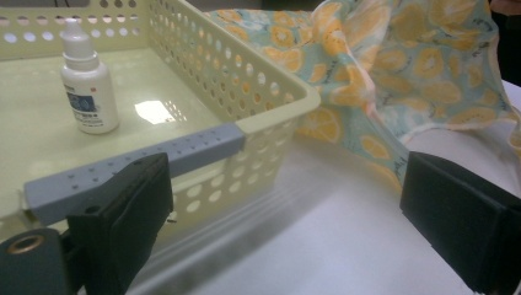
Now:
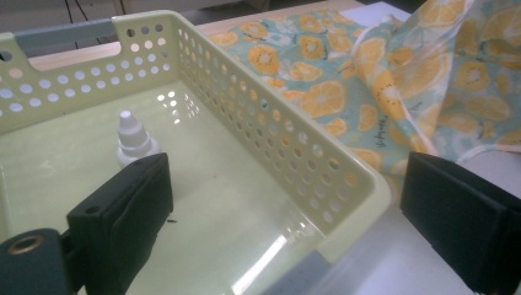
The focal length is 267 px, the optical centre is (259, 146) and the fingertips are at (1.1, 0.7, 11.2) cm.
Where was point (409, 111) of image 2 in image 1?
[351, 51]
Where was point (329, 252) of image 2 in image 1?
[247, 125]
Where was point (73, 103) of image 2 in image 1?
[32, 49]
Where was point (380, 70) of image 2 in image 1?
[332, 20]
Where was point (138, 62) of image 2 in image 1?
[106, 19]
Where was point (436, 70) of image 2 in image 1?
[377, 20]
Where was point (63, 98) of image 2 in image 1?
[21, 42]
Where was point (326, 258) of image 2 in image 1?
[242, 129]
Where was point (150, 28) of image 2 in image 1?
out of view
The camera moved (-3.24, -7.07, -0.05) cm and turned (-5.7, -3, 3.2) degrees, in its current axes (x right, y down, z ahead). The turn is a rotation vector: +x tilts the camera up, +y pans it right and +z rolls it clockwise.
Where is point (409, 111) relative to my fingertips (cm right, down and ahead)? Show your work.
Same point in image 1: (351, 51)
Lens distortion: small
Without the rotation = (351, 51) rotated by (5.7, 3, -3.2) degrees = (365, 12)
Parallax in y = 12 - 111 = -99 px
Pixels from centre = 12 - 146 = -134 px
Depth = (focal length * move down - pixels from centre * move ahead) / parallax = (267 * (-7.07) - (-134) * (-0.05)) / (-99) = (-1887.69 - 6.7) / (-99) = -1894.39 / (-99) = 19.1 cm
Right of the camera = (x - centre x) * depth / focal length = (409 - 259) * 19.1 / 267 = 10.7 cm
Down from the camera = (y - centre y) * depth / focal length = (111 - 146) * 19.1 / 267 = -2.5 cm
From the fingertips = (right, down, depth) - fingertips = (10.7, -2.5, 19.1) - (1.1, 0.7, 11.2) = (9.6, -3.2, 7.9) cm
Between the fingers? no
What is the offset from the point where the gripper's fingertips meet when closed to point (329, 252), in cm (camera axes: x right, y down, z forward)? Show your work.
Same point in image 1: (247, 125)
Lens distortion: small
Without the rotation = (247, 125) rotated by (5.7, 3, -3.2) degrees = (259, 98)
Parallax in y = 98 - 252 = -154 px
Pixels from centre = 98 - 146 = -48 px
Depth = (focal length * move down - pixels from centre * move ahead) / parallax = (267 * (-7.07) - (-48) * (-0.05)) / (-154) = (-1887.69 - 2.4) / (-154) = -1890.09 / (-154) = 12.3 cm
Right of the camera = (x - centre x) * depth / focal length = (329 - 259) * 12.3 / 267 = 3.2 cm
Down from the camera = (y - centre y) * depth / focal length = (252 - 146) * 12.3 / 267 = 4.9 cm
From the fingertips = (right, down, depth) - fingertips = (3.2, 4.9, 12.3) - (1.1, 0.7, 11.2) = (2.1, 4.2, 1.1) cm
Between the fingers? no
